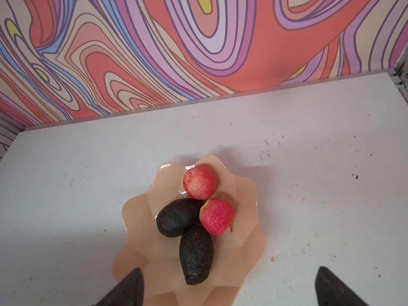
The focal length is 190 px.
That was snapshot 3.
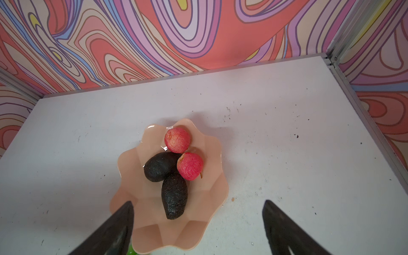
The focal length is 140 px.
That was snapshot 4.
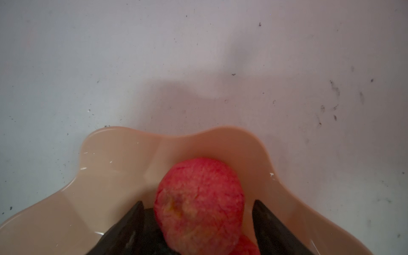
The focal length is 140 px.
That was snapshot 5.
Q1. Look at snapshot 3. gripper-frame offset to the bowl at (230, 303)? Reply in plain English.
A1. Reaching the bowl at (230, 303) means the fingers travel 0.6 cm to the right, 17.0 cm down and 8.5 cm forward.

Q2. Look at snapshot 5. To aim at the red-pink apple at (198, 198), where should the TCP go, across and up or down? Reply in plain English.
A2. Aligning the claw with the red-pink apple at (198, 198) in the gripper frame takes 0.2 cm to the right and 2.2 cm up.

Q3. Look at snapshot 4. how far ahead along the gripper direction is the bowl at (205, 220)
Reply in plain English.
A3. In the gripper's forward direction, the gap from the tips to the bowl at (205, 220) measures 9.9 cm.

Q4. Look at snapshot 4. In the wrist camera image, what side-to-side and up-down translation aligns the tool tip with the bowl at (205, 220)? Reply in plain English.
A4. Before approaching the bowl at (205, 220), the arm must first move 1.8 cm to the right and 17.5 cm down.

